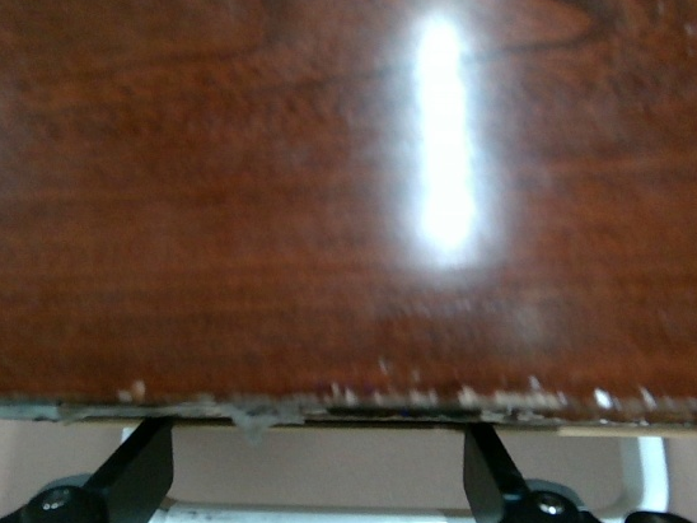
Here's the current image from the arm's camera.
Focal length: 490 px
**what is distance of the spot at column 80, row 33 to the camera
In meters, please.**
It's roughly 0.134 meters from the lens.

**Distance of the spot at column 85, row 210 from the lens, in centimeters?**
Approximately 11.8 centimeters.

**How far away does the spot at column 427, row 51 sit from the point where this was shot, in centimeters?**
I'd say 12.9 centimeters.

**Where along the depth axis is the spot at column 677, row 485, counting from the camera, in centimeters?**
I'd estimate 28.6 centimeters.

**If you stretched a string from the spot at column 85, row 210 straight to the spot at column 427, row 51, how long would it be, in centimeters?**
Around 9.5 centimeters, point to point.

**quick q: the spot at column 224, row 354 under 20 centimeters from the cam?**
yes

